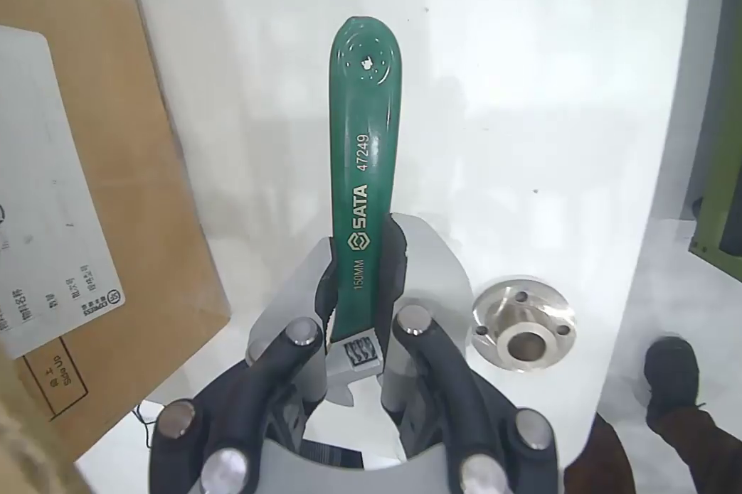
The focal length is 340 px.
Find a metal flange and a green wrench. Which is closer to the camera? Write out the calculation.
Metal flange: pixel (525, 328), depth ~ 17.3 cm
Green wrench: pixel (364, 117), depth ~ 10.3 cm
Depths: 10.3 < 17.3
Answer: green wrench
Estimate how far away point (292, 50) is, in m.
0.175
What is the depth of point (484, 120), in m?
0.162
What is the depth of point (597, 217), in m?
0.161
